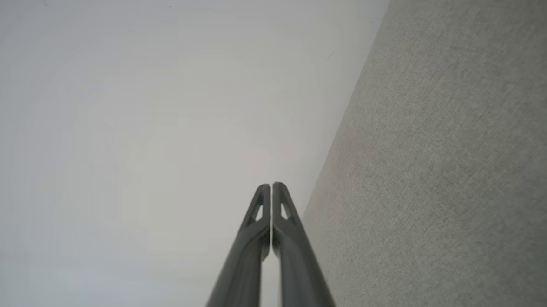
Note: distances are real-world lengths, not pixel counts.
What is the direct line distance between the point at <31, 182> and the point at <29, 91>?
About 9.9in.
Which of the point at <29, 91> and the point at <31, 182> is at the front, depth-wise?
The point at <29, 91>.
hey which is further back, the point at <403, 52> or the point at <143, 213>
The point at <143, 213>.
